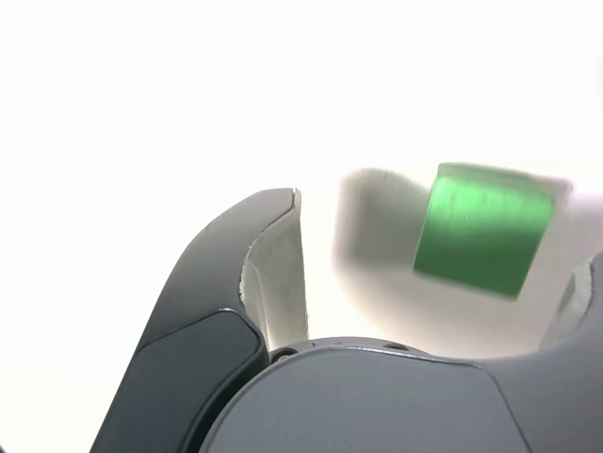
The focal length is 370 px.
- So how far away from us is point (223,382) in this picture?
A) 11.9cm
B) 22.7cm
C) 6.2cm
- C) 6.2cm
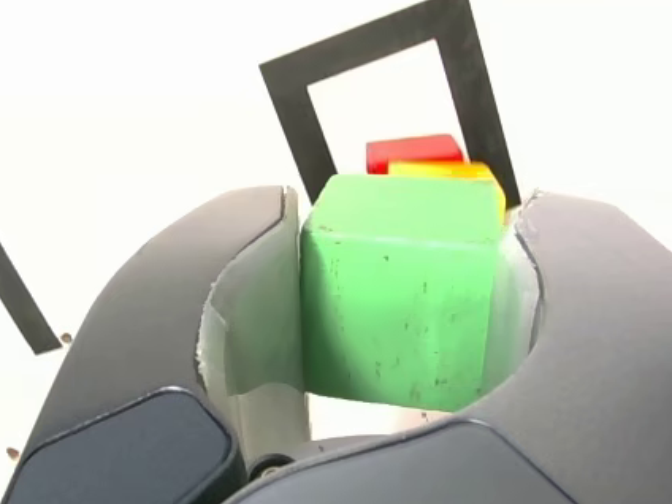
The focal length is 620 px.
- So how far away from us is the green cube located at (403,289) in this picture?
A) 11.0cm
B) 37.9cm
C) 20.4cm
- A) 11.0cm
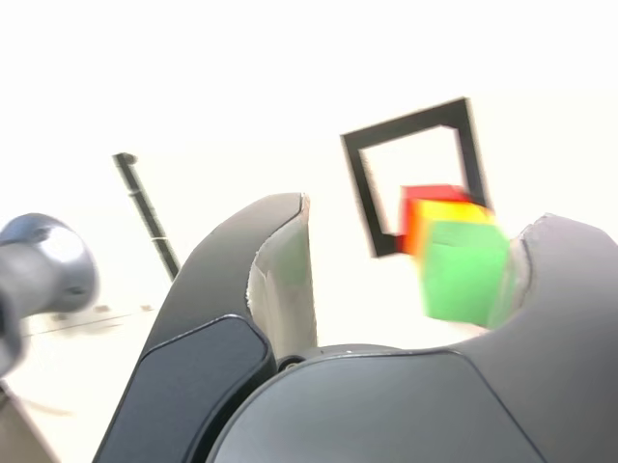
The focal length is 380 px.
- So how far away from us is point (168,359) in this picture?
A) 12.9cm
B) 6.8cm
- B) 6.8cm
